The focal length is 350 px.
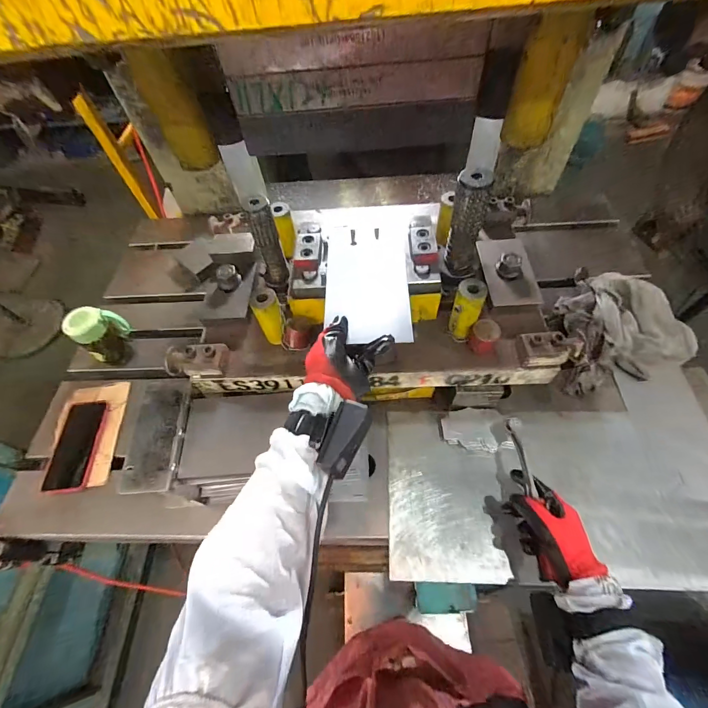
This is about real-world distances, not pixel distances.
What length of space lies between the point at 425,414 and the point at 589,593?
320 millimetres

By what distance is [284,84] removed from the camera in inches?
12.11

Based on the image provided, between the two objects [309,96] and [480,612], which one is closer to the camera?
[309,96]

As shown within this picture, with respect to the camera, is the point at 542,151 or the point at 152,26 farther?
the point at 542,151

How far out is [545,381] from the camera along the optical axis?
0.557 metres

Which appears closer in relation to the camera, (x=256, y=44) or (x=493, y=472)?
(x=256, y=44)

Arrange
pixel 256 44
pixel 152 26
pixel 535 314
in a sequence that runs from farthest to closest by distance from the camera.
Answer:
1. pixel 535 314
2. pixel 256 44
3. pixel 152 26

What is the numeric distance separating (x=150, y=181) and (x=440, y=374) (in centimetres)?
110.4

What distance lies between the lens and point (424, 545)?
534mm

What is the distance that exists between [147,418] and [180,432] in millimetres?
49

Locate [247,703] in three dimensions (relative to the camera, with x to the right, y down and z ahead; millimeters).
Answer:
(-63, 208, 210)

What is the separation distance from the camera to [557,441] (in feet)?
1.913

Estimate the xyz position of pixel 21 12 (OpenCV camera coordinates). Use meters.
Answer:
(-0.094, -0.097, 0.100)

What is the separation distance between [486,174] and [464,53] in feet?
0.622

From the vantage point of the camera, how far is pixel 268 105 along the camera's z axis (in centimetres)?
32.1

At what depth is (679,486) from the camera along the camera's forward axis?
561 millimetres

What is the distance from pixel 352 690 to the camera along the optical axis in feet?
1.422

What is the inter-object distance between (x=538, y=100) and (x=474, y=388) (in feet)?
1.308

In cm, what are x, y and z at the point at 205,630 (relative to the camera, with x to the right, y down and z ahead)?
(-9.8, 18.2, 23.2)

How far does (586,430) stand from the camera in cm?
58.8

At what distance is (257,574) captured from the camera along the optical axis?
27.9 cm

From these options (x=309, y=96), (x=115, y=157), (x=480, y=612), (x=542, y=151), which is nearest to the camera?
(x=309, y=96)

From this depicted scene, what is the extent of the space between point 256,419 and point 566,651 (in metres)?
0.492
